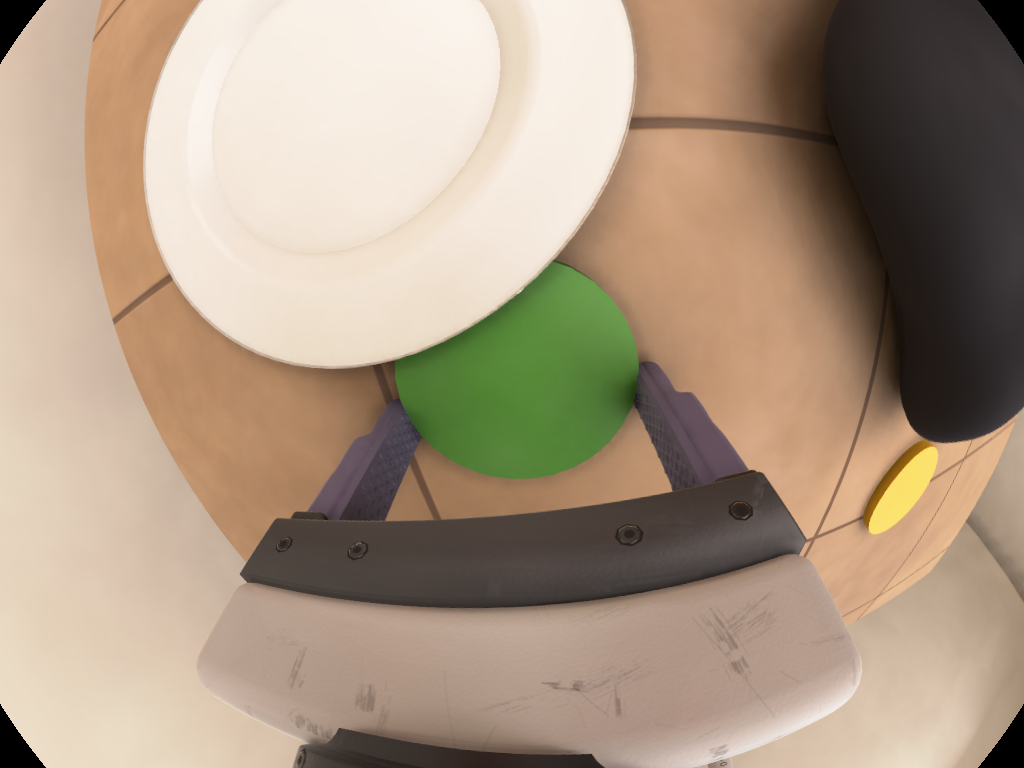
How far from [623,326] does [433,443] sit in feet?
0.301

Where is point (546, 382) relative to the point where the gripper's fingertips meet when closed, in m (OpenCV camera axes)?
(0.009, -0.008, -0.014)

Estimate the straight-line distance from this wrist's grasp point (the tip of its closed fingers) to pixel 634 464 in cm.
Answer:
6.4

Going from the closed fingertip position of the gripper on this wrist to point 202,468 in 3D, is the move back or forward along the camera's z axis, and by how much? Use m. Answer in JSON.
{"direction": "forward", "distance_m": 0.040}

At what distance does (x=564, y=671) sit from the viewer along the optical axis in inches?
1.40

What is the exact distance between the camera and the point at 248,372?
155 millimetres

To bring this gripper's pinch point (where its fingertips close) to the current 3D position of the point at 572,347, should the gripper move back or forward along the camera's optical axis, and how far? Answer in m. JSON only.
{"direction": "back", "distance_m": 0.021}

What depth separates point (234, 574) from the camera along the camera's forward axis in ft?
1.291

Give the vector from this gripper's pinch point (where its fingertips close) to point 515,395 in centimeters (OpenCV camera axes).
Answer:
(-0.3, -0.3, -1.1)

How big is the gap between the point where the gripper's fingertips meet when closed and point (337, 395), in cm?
8.6

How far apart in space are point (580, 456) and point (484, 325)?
0.227 ft

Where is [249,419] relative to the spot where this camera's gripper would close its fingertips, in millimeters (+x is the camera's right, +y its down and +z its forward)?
(-152, 13, 16)

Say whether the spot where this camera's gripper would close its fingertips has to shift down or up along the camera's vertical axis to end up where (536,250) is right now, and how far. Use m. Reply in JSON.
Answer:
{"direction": "up", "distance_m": 0.049}

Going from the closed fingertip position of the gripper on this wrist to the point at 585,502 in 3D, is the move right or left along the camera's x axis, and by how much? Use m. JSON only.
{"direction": "right", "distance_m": 0.033}

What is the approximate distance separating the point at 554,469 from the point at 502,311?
73 millimetres

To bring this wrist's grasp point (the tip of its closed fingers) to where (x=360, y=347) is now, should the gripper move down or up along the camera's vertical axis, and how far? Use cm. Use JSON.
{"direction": "up", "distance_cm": 2.1}

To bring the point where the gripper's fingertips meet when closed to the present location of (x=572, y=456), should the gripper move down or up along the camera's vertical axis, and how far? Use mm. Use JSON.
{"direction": "down", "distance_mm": 24}

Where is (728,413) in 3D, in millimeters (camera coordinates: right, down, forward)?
(102, 14, 150)

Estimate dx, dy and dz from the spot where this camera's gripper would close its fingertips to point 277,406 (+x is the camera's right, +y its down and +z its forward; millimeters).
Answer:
(-126, 4, 10)

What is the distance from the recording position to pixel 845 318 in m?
0.124
